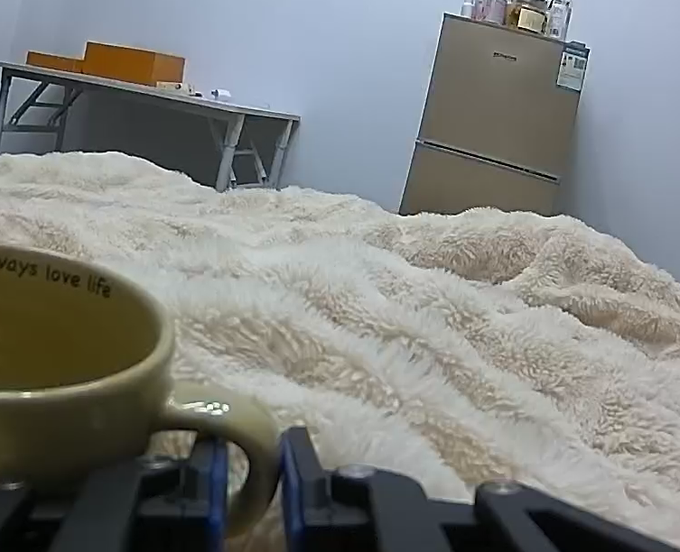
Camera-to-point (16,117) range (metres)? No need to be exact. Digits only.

2.1

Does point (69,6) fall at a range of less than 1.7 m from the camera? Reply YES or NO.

NO

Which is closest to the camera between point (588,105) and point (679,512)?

point (679,512)

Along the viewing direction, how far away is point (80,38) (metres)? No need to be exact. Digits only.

2.4

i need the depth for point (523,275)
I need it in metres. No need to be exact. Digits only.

0.7

